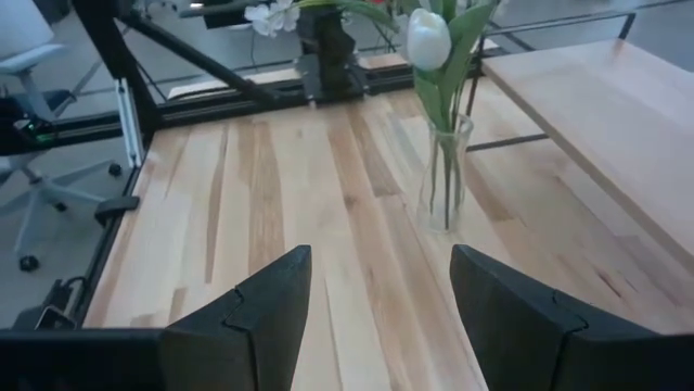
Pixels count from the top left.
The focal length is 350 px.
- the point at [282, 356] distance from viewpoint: 7.6 centimeters
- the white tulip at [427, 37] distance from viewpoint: 25.6 centimeters
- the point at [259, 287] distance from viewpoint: 7.5 centimeters
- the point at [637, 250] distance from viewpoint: 40.0 centimeters
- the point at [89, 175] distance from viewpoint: 191.7 centimeters
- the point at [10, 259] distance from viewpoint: 163.3 centimeters
